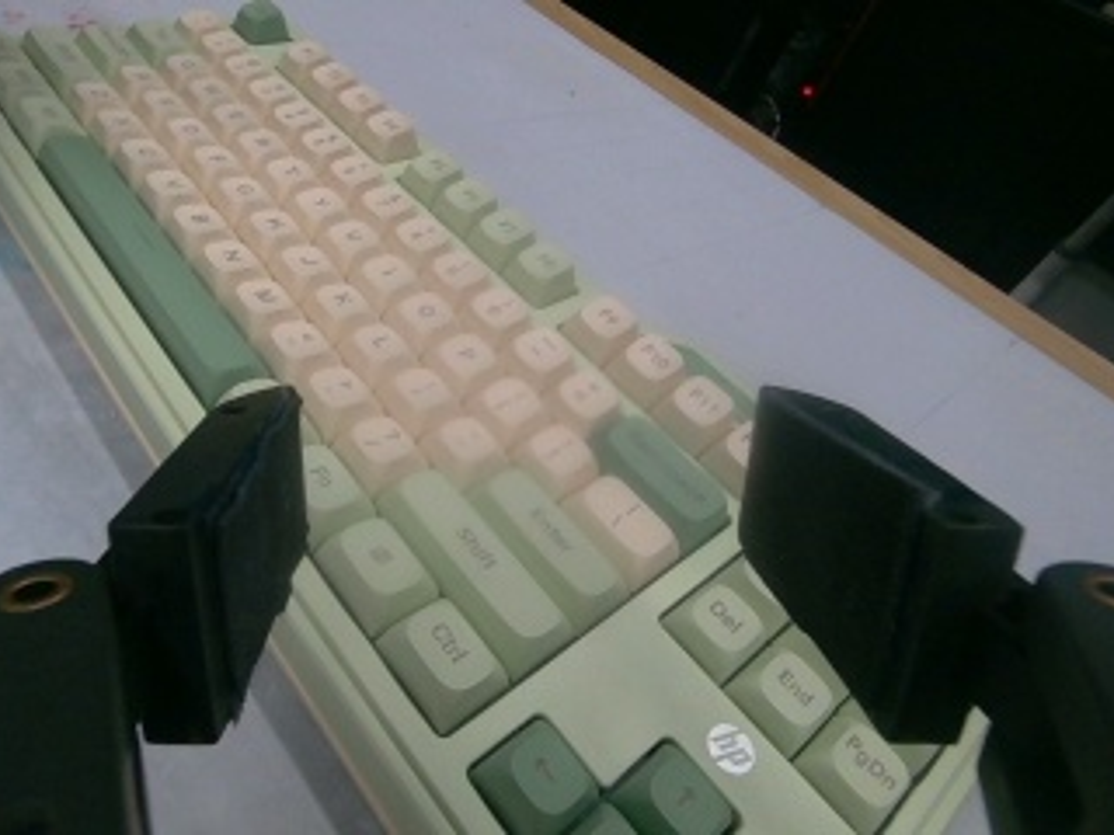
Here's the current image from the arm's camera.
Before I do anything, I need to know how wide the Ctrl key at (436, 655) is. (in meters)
about 0.016 m

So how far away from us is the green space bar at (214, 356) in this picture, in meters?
about 0.185 m

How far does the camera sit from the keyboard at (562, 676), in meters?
about 0.156 m

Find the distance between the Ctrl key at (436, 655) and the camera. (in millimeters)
about 147 mm

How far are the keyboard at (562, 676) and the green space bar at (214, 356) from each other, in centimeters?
about 11.0 cm

